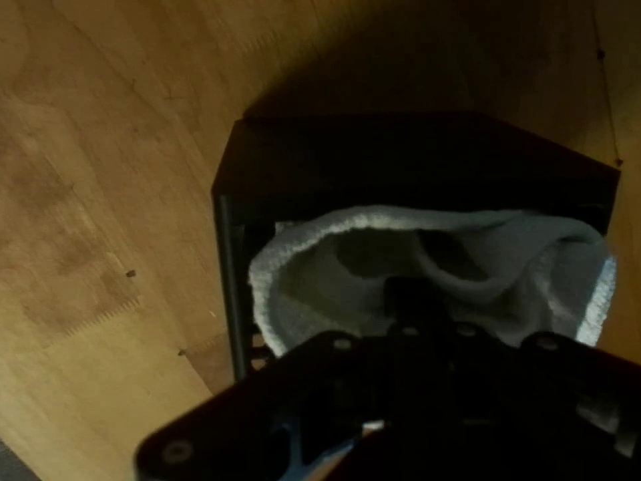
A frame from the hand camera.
the pale cloth at pixel (320, 283) z distance from camera (inches) = 6.4
sensor-to-spot at pixel (49, 137) distance (inches) = 10.5
the spot at pixel (299, 423) distance from lens (inches) = 4.1
the spot at pixel (35, 433)/the spot at pixel (437, 102) farther from lens = spot at pixel (35, 433)
est. distance the spot at pixel (299, 423) to the pale cloth at pixel (320, 283) (inches) = 2.5
